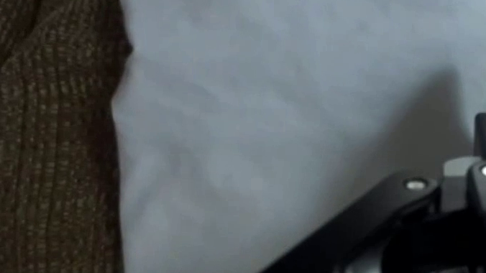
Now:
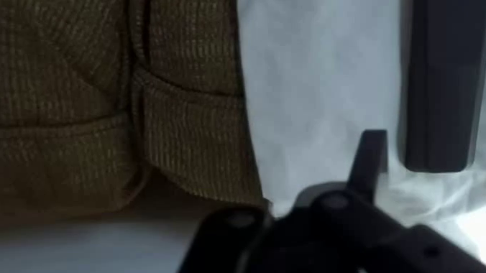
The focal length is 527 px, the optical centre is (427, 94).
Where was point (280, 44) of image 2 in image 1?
[195, 267]
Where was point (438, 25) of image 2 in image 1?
hidden
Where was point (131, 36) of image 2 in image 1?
out of view
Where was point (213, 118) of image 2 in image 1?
out of view
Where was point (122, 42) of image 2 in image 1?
out of view
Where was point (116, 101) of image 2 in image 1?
out of view
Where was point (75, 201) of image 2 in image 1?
out of view
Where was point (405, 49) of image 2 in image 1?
hidden
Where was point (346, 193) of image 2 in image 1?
on the gripper
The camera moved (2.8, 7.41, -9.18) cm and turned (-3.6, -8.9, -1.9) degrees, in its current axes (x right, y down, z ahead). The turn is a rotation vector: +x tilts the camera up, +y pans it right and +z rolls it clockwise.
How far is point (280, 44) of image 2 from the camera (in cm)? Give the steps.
Match in image 1: (195, 267)
Lens distortion: small
Corrected for the turn = (195, 267) rotated by (3.6, 8.9, 1.9) degrees = (286, 217)
Parallax in y = 217 − 44 = 173 px
Pixels from centre = 217 − 94 = 123 px
Depth = (focal length × move down − pixels from centre × move ahead) ÷ parallax = (527 × 7.41 − 123 × (-9.18)) ÷ 173 = (3905.07 − (-1129.14)) ÷ 173 = 5034.21 ÷ 173 = 29.1 cm
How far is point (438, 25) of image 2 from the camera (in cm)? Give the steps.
Match in image 1: hidden, so can't triangulate
Estimated depth ≈ 28.8 cm
